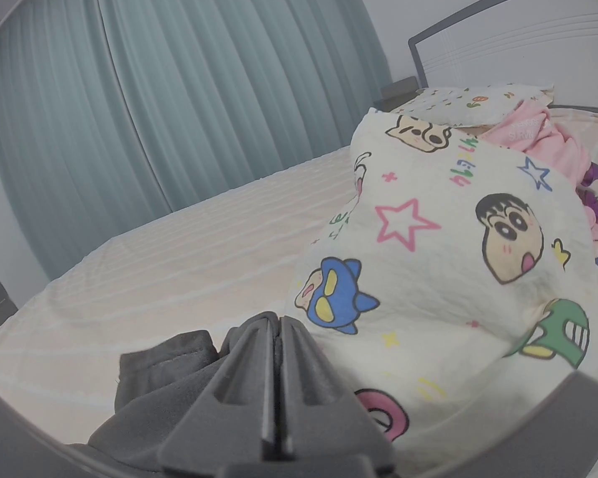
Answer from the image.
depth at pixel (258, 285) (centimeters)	25
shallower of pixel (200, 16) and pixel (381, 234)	pixel (381, 234)
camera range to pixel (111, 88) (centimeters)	85
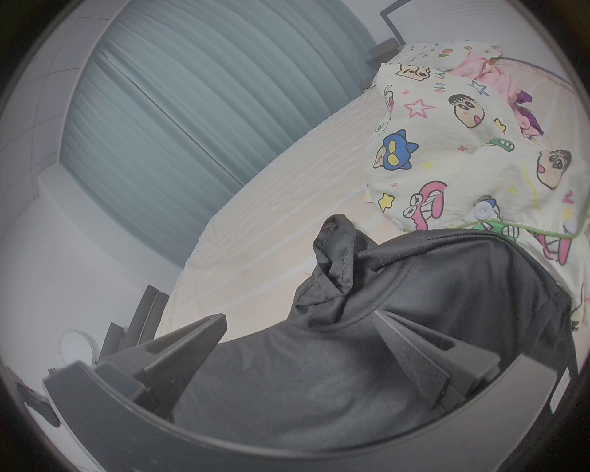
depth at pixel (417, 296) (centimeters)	9
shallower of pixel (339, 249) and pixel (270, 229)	pixel (339, 249)
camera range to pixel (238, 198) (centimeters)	91
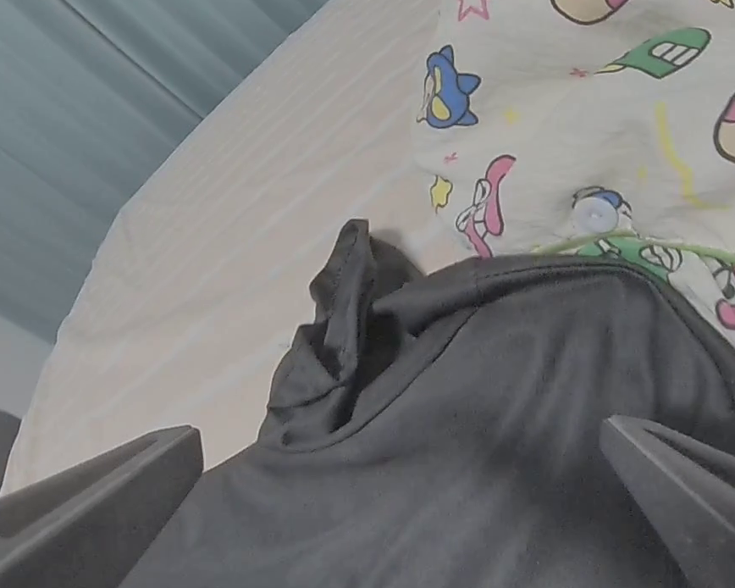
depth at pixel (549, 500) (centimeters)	13
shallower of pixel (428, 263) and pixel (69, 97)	pixel (428, 263)
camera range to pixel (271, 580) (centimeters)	20
